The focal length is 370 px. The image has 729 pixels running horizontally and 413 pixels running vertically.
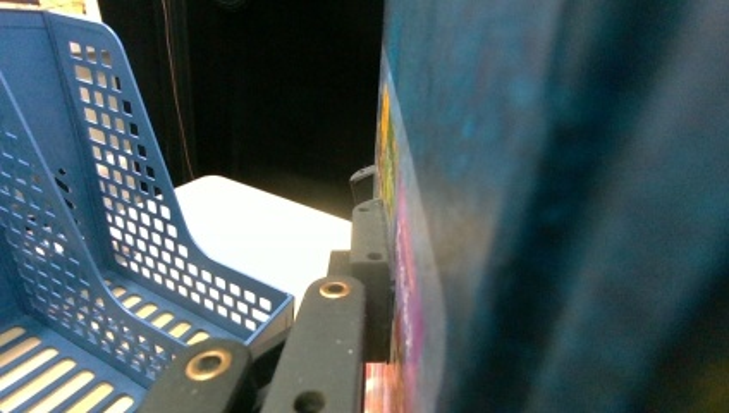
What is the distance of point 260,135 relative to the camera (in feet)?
5.070

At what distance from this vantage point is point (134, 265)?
410 mm

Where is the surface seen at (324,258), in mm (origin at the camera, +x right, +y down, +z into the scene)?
(-54, 73, 509)

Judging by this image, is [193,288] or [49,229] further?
[193,288]

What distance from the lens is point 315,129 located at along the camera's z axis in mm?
1423

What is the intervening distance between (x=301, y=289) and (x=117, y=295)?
200mm

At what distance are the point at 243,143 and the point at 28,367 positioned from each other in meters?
1.362

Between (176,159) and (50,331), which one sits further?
(176,159)

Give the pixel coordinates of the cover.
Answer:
(557, 214)

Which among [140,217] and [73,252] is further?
[140,217]

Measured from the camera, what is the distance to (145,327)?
0.894 feet

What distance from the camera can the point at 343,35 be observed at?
1237 mm

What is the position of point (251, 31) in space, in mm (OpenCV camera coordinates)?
(-416, -648, 1381)

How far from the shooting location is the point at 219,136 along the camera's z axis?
64.01 inches

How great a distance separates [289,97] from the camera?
141.8 cm

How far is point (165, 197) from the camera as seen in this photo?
1.100 feet

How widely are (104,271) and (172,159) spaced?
132.5cm

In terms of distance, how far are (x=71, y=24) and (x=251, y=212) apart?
0.335 meters
